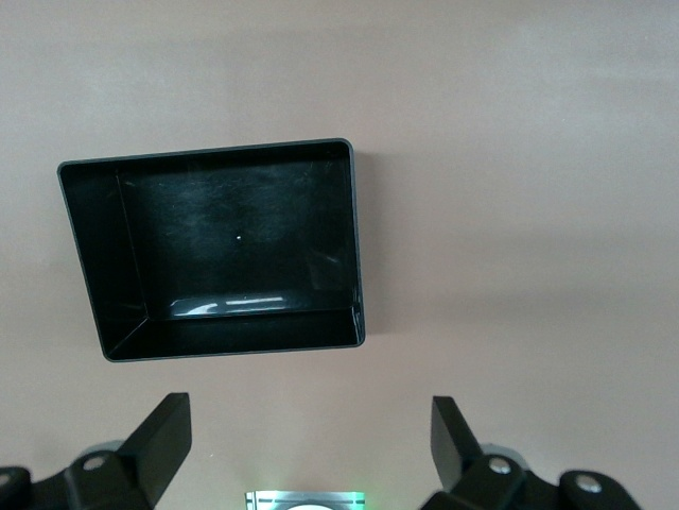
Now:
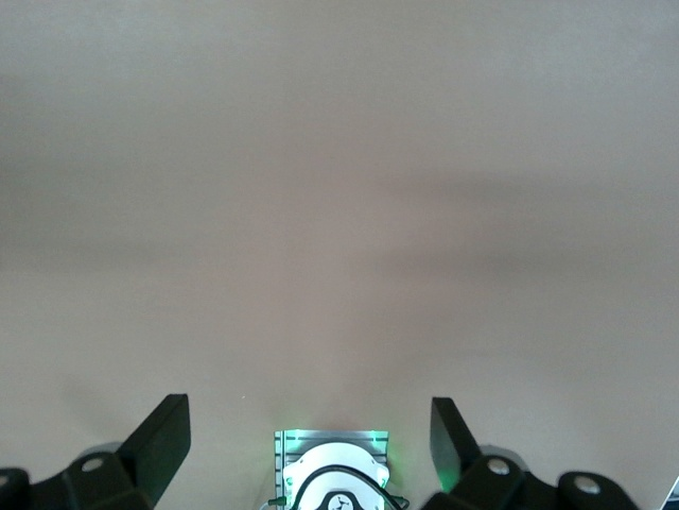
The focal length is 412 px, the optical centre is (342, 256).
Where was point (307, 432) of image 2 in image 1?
[280, 494]
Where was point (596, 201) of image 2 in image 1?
[547, 243]
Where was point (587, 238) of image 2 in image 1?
[544, 281]
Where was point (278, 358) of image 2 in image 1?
[244, 414]
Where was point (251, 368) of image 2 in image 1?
[219, 424]
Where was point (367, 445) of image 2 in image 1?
[343, 508]
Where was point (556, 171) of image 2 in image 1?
[500, 216]
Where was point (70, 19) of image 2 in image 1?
[47, 109]
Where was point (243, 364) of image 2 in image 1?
[210, 421]
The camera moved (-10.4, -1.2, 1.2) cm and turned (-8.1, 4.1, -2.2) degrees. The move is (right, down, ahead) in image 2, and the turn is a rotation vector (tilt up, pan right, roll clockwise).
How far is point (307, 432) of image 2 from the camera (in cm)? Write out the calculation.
Same point in image 1: (280, 494)
Lens distortion: small
Without the rotation = (280, 494) rotated by (8.1, -4.1, 2.2) degrees = (247, 421)
Shift in x = 247 − 307 = -60 px
Pixels from centre = 247 − 342 = -95 px
Depth = (focal length × move right − pixels from centre × move ahead) / shift = (412 × (-10.4) − (-95) × 1.2) / (-60) = (-4284.8 − (-114)) / (-60) = -4170.8 / (-60) = 69.5 cm
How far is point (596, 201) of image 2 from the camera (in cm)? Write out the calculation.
Same point in image 1: (547, 243)
Lens distortion: small
Without the rotation = (547, 243) rotated by (8.1, -4.1, 2.2) degrees = (515, 193)
Shift in x = 515 − 596 = -81 px
Pixels from centre = 515 − 342 = 173 px
Depth = (focal length × move right − pixels from centre × move ahead) / shift = (412 × (-10.4) − 173 × 1.2) / (-81) = (-4284.8 − 207.6) / (-81) = -4492.4 / (-81) = 55.5 cm
